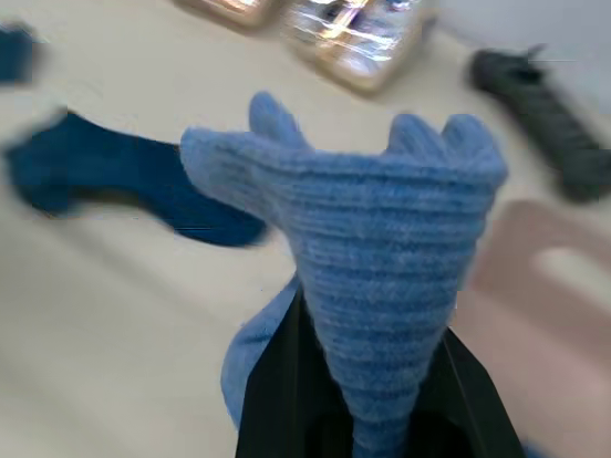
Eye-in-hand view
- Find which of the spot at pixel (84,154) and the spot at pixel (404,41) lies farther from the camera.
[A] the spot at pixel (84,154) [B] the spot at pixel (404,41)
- [B] the spot at pixel (404,41)
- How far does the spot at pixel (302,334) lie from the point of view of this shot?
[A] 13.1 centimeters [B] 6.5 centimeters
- [B] 6.5 centimeters
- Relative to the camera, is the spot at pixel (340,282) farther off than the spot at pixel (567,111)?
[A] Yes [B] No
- [B] No
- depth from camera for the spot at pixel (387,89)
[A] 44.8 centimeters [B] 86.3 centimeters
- [A] 44.8 centimeters
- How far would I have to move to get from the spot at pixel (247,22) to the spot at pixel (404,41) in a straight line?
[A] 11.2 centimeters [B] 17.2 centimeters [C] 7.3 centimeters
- [B] 17.2 centimeters
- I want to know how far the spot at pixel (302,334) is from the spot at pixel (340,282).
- 1.4 centimeters
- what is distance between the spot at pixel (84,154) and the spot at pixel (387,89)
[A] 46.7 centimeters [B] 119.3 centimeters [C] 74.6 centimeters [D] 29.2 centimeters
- [D] 29.2 centimeters
